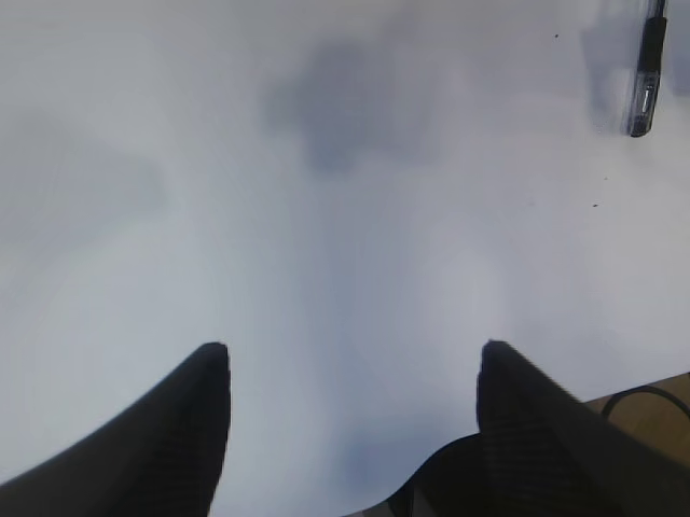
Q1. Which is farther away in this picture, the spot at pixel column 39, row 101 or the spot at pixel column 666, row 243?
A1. The spot at pixel column 666, row 243

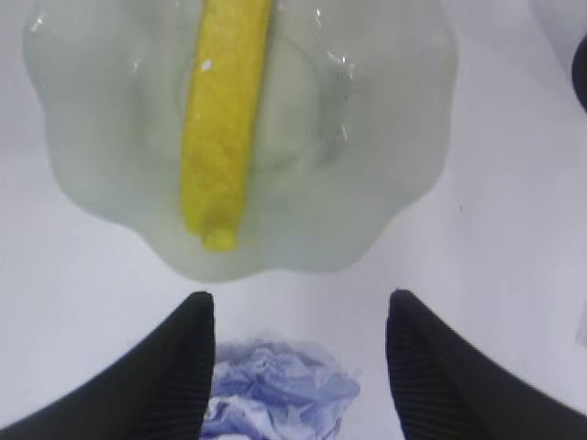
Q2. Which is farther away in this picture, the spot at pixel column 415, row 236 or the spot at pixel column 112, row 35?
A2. The spot at pixel column 415, row 236

